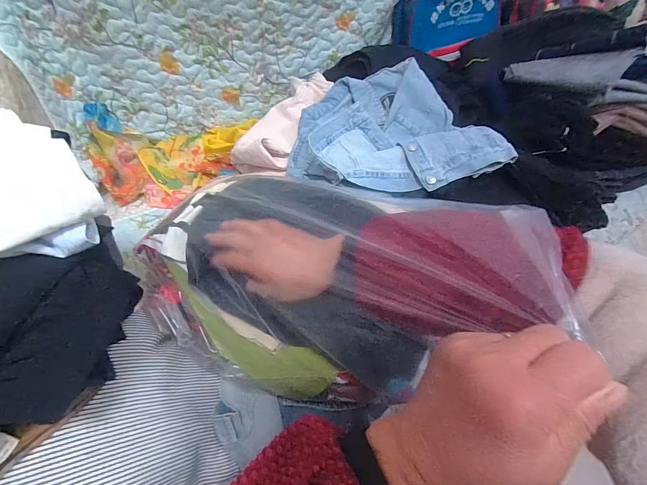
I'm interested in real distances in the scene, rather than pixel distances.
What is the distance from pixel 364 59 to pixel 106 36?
1.605 ft

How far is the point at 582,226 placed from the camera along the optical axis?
23.78 inches

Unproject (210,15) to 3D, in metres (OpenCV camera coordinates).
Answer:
(-0.216, -0.434, 0.643)

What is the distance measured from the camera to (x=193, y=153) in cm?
72.9

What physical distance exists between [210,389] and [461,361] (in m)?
0.38

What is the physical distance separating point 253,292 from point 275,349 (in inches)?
3.04

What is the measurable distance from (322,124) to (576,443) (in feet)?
2.09

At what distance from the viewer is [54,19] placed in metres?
0.56

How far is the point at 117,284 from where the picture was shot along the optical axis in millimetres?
329

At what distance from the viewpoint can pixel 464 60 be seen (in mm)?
806

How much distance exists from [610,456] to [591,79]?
731 millimetres

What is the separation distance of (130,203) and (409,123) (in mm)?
602

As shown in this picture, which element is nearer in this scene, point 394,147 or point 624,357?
point 624,357

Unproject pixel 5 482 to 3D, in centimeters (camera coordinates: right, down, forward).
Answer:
(-25.1, 19.0, 26.6)

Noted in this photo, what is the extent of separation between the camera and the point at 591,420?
15.7 cm

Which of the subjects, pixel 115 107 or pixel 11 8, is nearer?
pixel 11 8

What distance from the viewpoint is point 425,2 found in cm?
74.8

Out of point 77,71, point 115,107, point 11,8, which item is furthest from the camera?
point 115,107

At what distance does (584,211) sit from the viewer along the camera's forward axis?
0.60 metres

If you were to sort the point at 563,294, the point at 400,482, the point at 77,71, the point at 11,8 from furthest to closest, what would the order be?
the point at 77,71, the point at 11,8, the point at 563,294, the point at 400,482

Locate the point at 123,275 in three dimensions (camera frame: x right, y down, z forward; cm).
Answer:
(-20.2, 3.3, 33.9)

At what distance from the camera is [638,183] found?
806 millimetres

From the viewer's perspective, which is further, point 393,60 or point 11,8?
point 393,60
